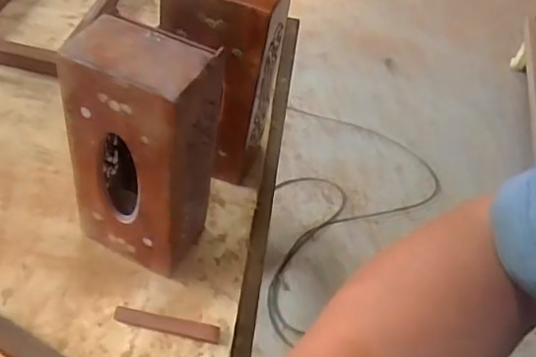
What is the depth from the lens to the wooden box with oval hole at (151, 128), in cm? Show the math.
Edge pixels: (149, 26), (151, 270)
Actual span across the line of sight ~ 25.6 cm
Span in pixels = sqrt((151 - 149)**2 + (270 - 26)**2) = 244 px
Focal length ~ 570 px
Distance = focal length * actual span / span in pixels = 570 * 25.6 / 244 = 59.8 cm
